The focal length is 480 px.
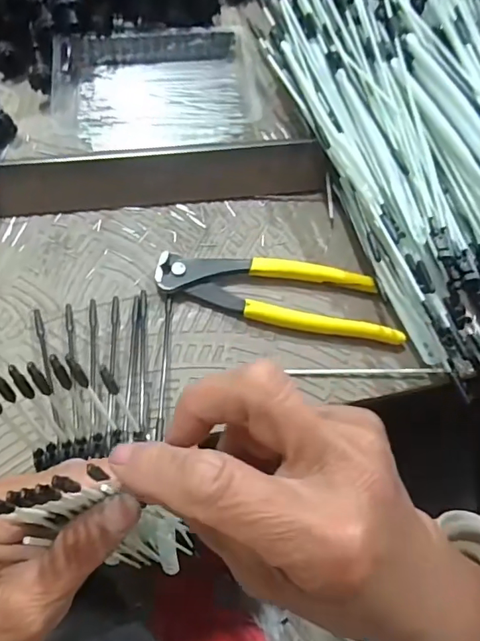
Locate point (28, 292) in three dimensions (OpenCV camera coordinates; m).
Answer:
(-0.144, -0.019, 0.329)

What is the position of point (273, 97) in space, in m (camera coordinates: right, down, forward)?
(0.028, -0.185, 0.400)

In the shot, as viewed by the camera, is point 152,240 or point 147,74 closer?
point 152,240

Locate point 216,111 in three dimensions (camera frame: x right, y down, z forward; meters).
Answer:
(-0.019, -0.170, 0.391)

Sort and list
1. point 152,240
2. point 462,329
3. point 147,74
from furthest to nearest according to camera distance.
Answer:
point 147,74, point 152,240, point 462,329

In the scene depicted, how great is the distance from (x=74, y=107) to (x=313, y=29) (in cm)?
19.9

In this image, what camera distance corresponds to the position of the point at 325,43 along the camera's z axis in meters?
0.372

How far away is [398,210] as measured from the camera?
317mm

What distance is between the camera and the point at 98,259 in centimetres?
34.2

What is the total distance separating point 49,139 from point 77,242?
0.097 m

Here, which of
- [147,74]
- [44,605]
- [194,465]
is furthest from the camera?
[147,74]

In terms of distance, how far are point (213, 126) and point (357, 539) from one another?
1.106ft

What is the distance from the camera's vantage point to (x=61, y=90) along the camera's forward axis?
1.268ft

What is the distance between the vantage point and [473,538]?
0.245 m

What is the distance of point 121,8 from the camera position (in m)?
0.376

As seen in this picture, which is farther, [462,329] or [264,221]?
[264,221]

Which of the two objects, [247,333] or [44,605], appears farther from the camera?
[247,333]

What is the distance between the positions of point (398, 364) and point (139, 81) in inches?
11.95

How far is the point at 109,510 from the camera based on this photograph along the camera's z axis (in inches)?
7.75

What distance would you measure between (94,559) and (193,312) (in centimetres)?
17.2

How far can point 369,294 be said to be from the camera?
0.329 meters

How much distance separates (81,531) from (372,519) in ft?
0.393

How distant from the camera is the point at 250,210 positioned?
0.360 meters
